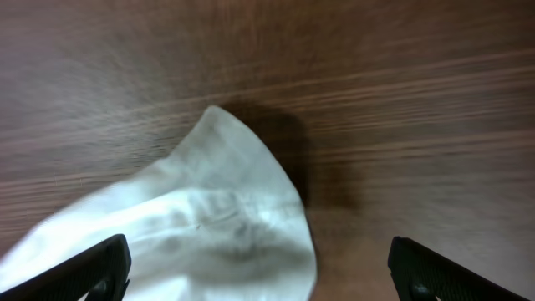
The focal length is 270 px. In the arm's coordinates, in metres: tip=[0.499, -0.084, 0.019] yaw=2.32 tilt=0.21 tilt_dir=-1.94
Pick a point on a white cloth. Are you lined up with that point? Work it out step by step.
White cloth: at (205, 211)
Going straight down, the gripper lands at: (270, 217)
Offset right in the image ≈ -0.029 m
Offset up in the image ≈ 0.001 m
Image right, in the arm's axes = (cos(yaw), sin(yaw)) = (cos(2.32), sin(2.32)) = (-0.681, 0.732)
Image up, in the arm's axes = (-sin(yaw), cos(yaw)) = (-0.732, -0.681)
Move = offset right * image right + offset up * image up = -0.029 * (-0.681, 0.732) + 0.001 * (-0.732, -0.681) = (0.019, -0.022) m
Goal = tip + move = (0.499, -0.084) + (0.019, -0.022) = (0.518, -0.106) m
Length of the move = sqrt(0.019^2 + (-0.022)^2) = 0.029 m
Lined up (within 0.02 m)? 0.029 >= 0.02, so no
